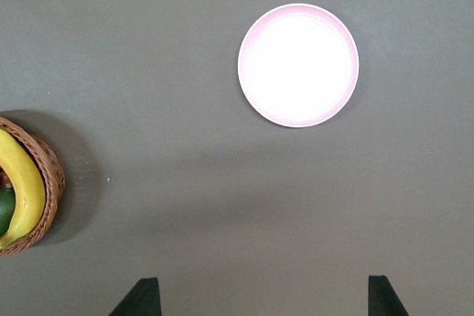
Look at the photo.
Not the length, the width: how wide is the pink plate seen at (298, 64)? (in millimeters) 196 mm or so.
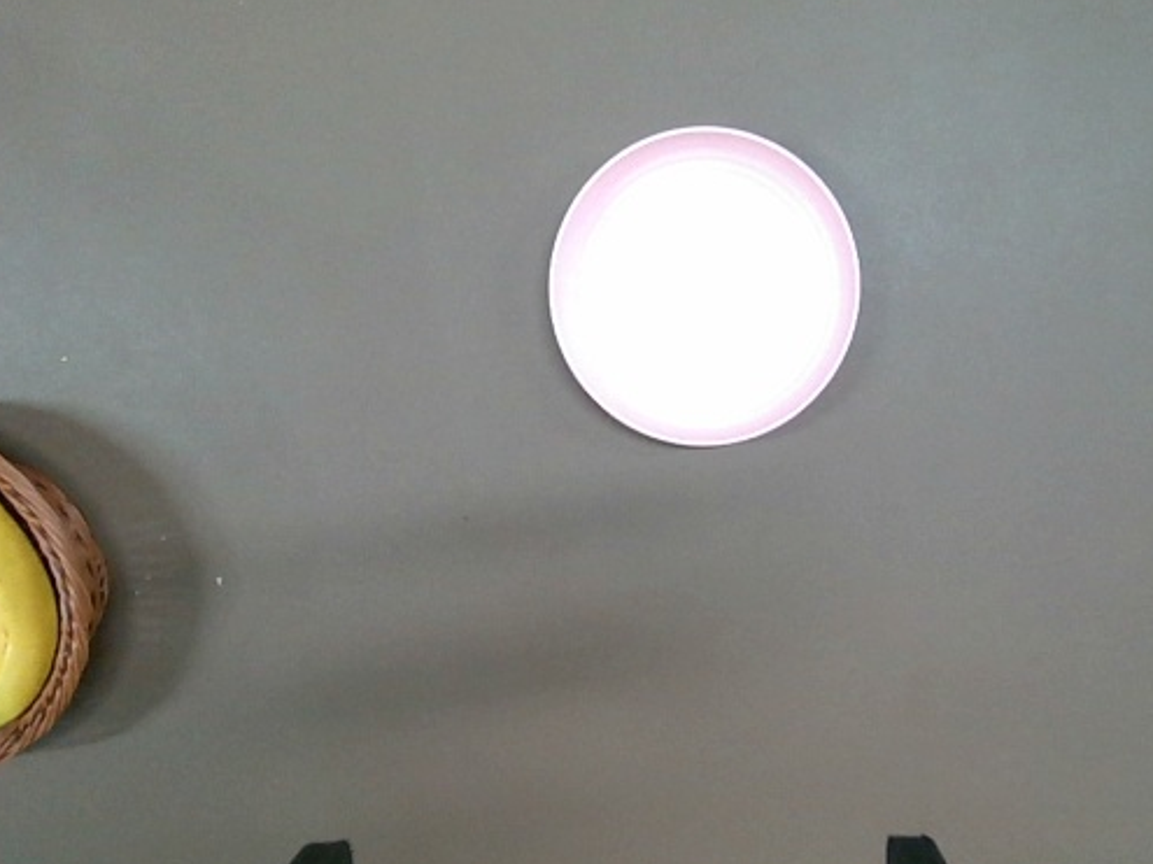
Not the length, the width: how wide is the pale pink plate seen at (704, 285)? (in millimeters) 197 mm or so.
